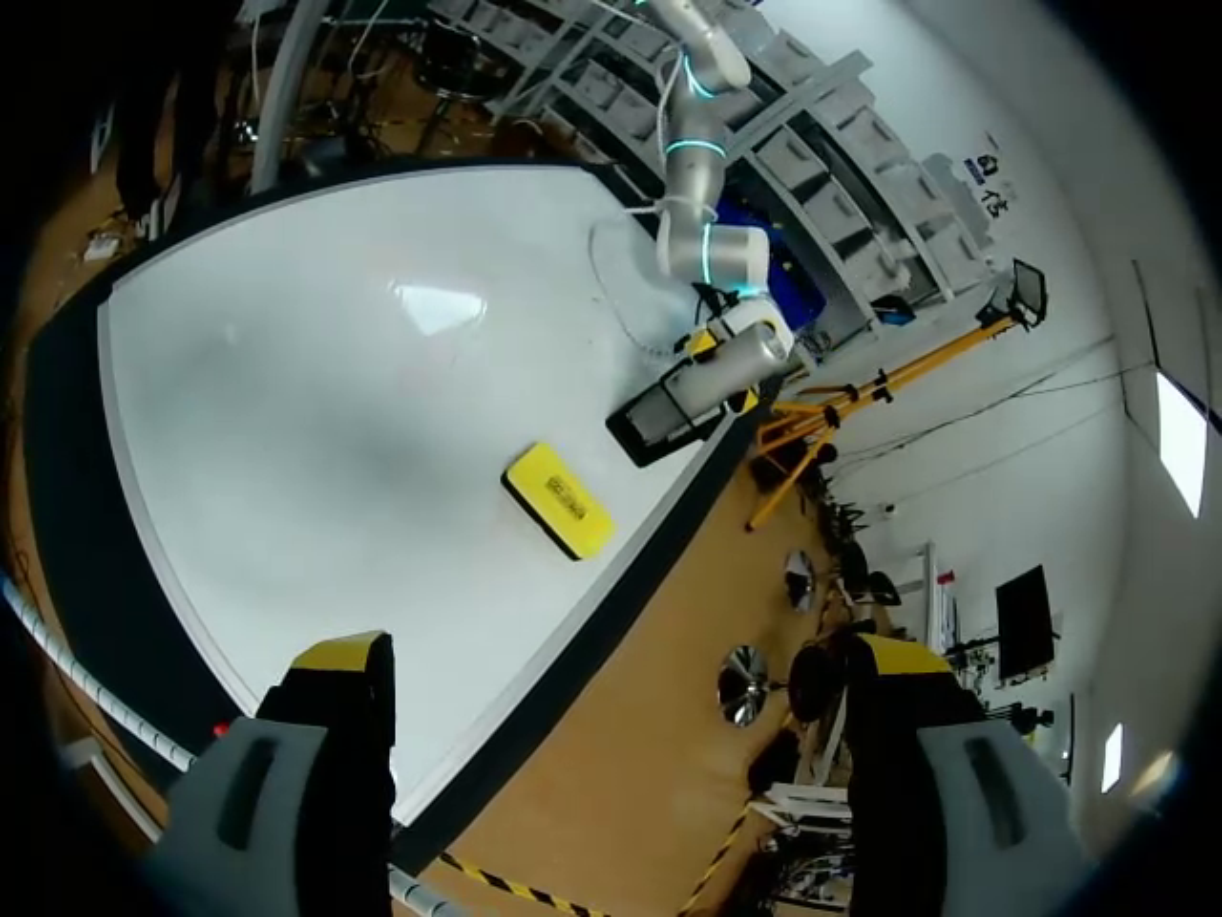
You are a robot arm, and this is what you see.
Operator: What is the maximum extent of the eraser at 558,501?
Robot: ~11.5 centimeters
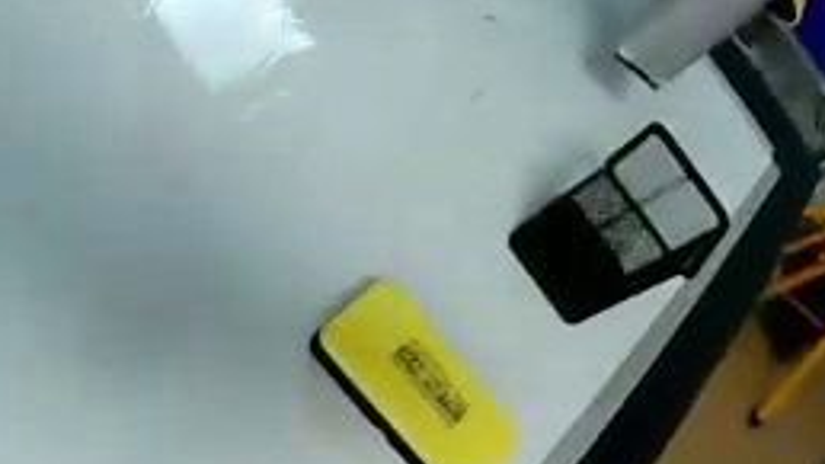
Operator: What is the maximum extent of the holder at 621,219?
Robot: ~12.3 centimeters
